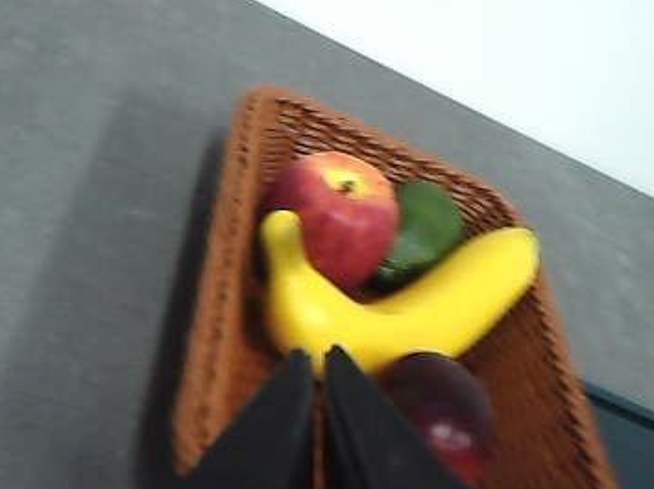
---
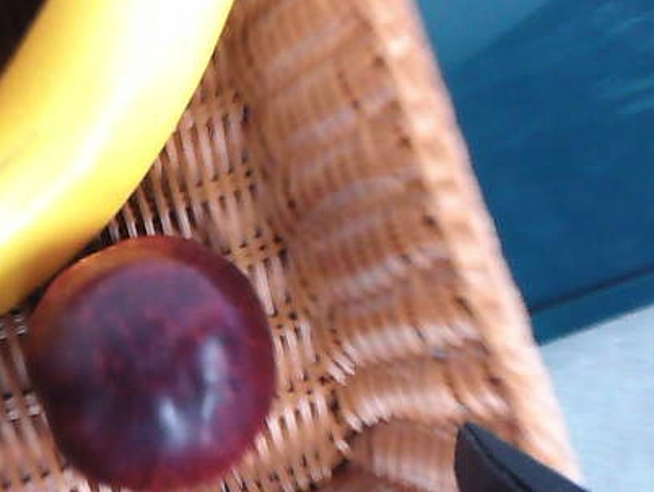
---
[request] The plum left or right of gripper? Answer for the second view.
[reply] left
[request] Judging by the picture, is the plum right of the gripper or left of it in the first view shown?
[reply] right
